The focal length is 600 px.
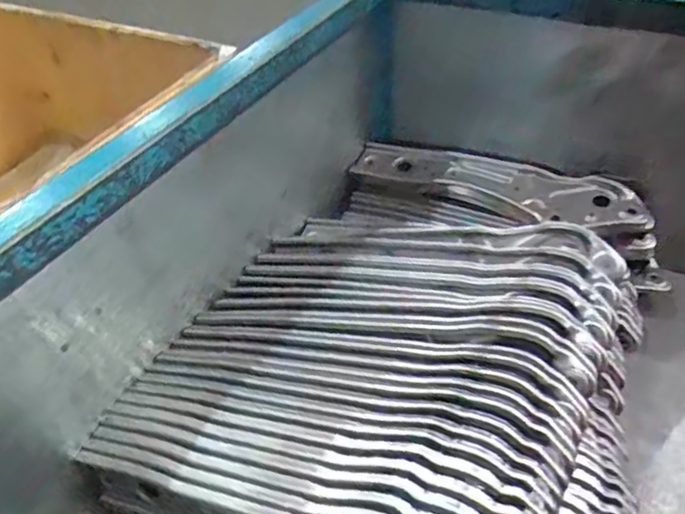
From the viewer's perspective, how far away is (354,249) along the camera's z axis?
0.810m

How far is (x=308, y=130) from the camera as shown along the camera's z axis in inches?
43.60

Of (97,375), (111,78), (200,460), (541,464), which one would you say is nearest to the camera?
(541,464)

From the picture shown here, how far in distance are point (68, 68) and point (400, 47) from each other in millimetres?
1685

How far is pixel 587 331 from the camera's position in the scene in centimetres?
61.8

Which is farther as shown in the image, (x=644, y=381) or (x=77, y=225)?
(x=644, y=381)

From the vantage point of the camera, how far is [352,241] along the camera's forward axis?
2.772 feet

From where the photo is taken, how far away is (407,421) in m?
0.533

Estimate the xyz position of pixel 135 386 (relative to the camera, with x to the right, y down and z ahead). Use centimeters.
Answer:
(-23.0, 14.4, 67.4)

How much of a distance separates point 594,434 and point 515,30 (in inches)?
22.37

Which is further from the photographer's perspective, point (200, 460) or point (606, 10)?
point (606, 10)

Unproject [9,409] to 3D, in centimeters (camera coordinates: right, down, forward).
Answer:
(-31.3, 14.3, 56.8)

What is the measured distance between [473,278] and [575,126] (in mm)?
435

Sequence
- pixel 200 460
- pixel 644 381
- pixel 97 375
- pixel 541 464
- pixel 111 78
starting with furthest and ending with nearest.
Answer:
pixel 111 78
pixel 644 381
pixel 97 375
pixel 200 460
pixel 541 464

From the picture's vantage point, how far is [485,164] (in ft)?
3.183

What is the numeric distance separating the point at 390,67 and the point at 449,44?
0.123m

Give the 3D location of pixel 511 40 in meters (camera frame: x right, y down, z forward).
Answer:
(0.251, -0.320, 0.895)

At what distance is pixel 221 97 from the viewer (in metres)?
0.623

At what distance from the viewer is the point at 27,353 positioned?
1.786 feet

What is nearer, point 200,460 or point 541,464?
point 541,464

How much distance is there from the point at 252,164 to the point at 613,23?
60.3cm

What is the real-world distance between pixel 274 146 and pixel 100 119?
159.6 centimetres

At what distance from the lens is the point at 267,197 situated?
3.644 ft
